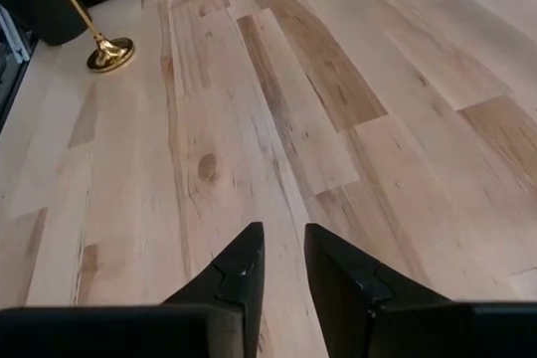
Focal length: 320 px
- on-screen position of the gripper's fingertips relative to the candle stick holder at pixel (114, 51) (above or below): below
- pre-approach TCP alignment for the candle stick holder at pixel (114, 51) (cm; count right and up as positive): -20.2, 7.0
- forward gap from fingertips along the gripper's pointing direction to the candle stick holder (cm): 36.0
